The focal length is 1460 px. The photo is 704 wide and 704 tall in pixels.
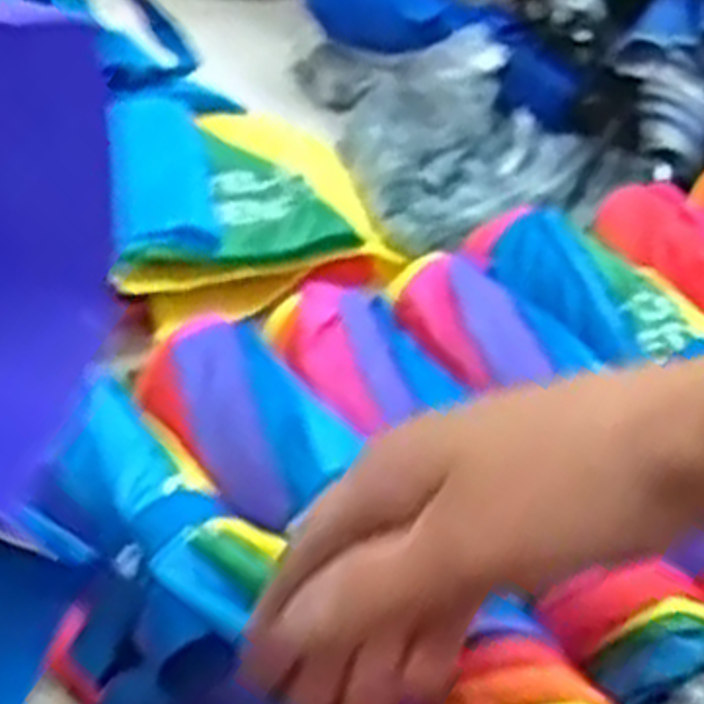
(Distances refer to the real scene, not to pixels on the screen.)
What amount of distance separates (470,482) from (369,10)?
0.605 meters

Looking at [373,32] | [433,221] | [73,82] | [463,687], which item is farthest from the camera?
[373,32]

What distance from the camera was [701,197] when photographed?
71.9 centimetres

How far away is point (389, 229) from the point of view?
32.22 inches

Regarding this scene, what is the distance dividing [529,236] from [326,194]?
0.195m

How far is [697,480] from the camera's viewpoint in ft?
1.271

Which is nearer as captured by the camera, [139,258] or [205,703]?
[205,703]

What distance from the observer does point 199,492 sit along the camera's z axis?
53.7 centimetres

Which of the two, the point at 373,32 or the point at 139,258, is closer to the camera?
the point at 139,258

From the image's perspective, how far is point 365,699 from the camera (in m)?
0.443

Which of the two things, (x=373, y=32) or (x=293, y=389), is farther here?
(x=373, y=32)

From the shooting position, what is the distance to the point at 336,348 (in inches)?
23.56

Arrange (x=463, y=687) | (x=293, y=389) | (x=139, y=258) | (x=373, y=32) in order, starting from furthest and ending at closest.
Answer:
(x=373, y=32), (x=139, y=258), (x=293, y=389), (x=463, y=687)

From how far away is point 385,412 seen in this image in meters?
0.571

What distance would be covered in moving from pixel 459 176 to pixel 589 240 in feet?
0.667

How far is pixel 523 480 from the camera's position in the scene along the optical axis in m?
0.386

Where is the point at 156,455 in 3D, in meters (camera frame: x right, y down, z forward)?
(-0.073, 0.039, 0.552)

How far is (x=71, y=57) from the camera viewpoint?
1.075ft

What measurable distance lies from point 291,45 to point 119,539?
1.894 ft

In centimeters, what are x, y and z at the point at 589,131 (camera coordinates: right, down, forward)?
(14.2, -13.2, 86.8)

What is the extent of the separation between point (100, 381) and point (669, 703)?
10.08 inches

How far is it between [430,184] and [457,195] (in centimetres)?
2.5

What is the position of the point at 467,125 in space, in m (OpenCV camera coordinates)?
(0.068, -0.133, 0.856)
